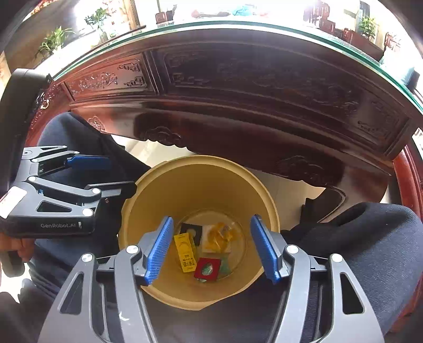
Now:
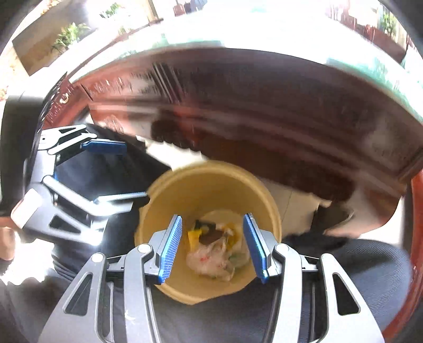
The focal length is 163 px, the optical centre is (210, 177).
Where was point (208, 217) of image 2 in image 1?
[194, 220]
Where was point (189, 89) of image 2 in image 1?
[178, 78]
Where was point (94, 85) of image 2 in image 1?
[78, 82]
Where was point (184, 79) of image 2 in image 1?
[174, 68]
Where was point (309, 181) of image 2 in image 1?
[300, 166]
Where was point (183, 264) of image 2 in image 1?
[172, 269]
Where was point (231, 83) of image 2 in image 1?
[221, 69]
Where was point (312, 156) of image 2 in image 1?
[302, 139]
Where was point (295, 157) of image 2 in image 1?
[285, 142]
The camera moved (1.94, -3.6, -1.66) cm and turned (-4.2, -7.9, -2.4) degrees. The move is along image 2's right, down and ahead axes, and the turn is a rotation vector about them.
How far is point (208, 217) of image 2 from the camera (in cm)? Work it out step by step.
Match in image 1: (194, 220)
Lens distortion: small
Without the rotation = (194, 220) rotated by (4.2, 7.9, 2.4) degrees = (215, 207)
Shift in y = 207 - 217 = -10 px
Pixels from centre = 207 - 177 = 30 px
Depth = (focal length × move down - pixels from centre × move ahead) / shift = (163 × (-3.6) - 30 × (-1.66)) / (-10) = (-586.8 - (-49.8)) / (-10) = -537 / (-10) = 53.7 cm
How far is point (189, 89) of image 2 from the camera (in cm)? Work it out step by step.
Match in image 1: (178, 78)
Lens distortion: too large to triangulate
Depth by eye ≈ 23.9 cm
